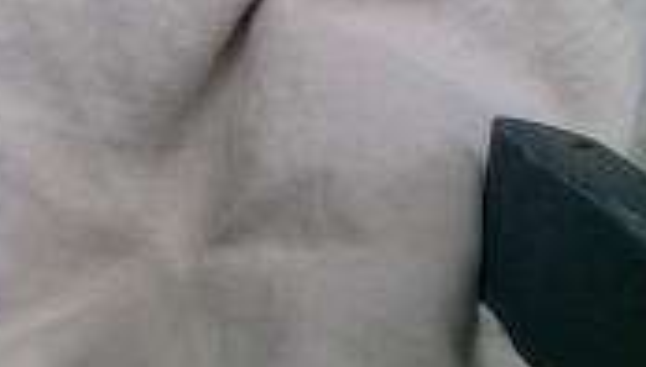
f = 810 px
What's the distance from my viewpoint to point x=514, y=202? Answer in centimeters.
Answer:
9.8 cm
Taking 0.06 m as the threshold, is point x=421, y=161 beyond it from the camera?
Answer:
Yes
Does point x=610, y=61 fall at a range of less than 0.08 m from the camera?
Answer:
No
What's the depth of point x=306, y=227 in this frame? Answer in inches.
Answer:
4.3 in
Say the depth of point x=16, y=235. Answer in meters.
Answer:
0.117 m
